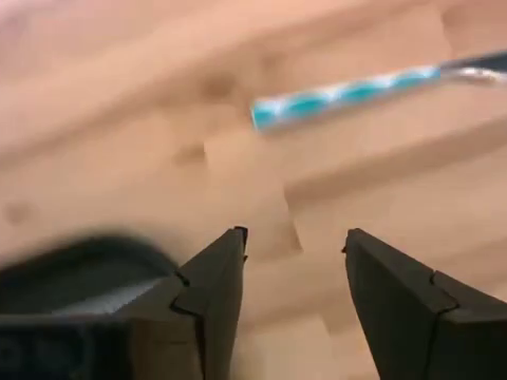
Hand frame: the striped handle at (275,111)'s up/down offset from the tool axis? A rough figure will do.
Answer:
2 centimeters up
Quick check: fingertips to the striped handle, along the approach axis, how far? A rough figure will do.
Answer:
14 centimeters
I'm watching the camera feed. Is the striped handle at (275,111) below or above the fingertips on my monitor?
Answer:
above
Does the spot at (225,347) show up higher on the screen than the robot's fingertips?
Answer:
no
